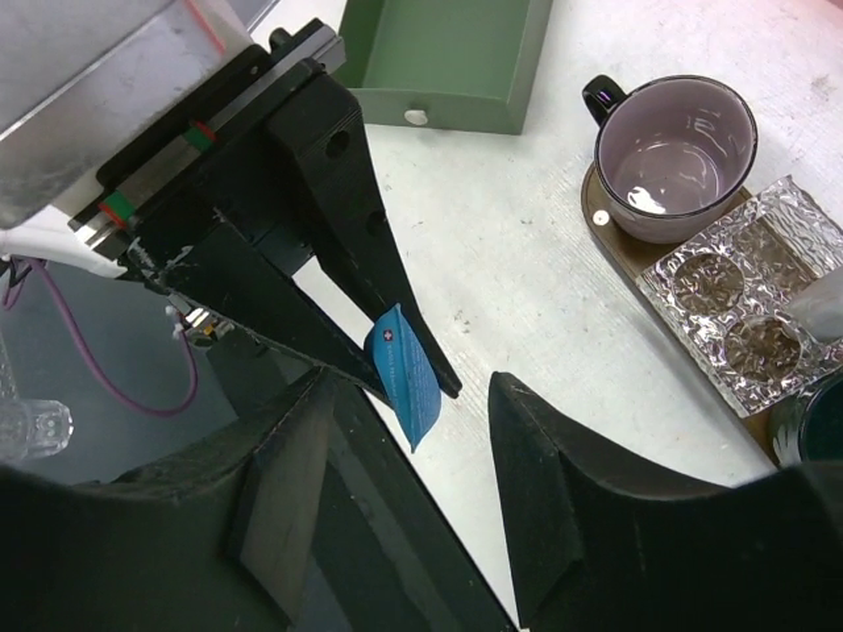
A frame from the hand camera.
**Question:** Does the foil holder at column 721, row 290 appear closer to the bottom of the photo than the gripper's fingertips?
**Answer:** No.

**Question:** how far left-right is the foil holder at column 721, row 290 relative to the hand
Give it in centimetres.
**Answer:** Right: 17.8 centimeters.

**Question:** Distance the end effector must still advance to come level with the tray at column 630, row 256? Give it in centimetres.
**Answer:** ~20.5 centimeters.

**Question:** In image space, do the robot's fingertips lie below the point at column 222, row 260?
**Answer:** Yes.

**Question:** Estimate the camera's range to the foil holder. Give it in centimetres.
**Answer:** ~29.7 centimeters.

